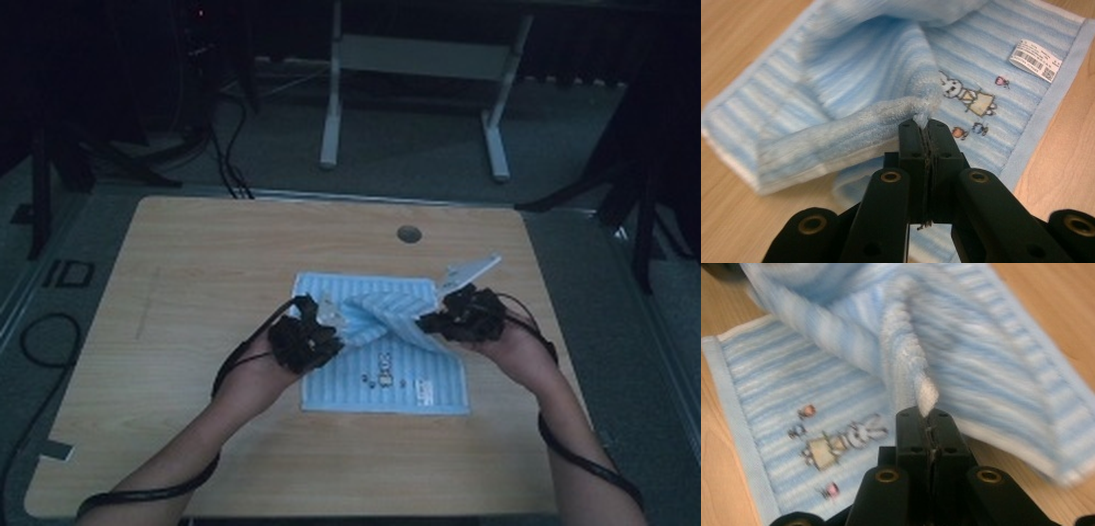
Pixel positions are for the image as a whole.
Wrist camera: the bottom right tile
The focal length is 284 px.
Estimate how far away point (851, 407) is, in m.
0.22
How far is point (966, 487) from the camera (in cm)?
7.1
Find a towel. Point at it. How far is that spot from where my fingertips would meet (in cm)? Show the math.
Where the fingertips would meet: pixel (915, 435), depth ≈ 11.2 cm
Towel: pixel (981, 341), depth ≈ 22.7 cm
Ahead = object depth − fingertip depth = 22.7 − 11.2 = 11.5 cm
Right of the fingertips ≈ 6.2 cm
Down from the fingertips ≈ -6.9 cm
Total distance = √(ahead² + right² + down²) = √(11.5² + 6.2² + (-6.9)²) = 14.8 cm
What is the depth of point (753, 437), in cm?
20.7
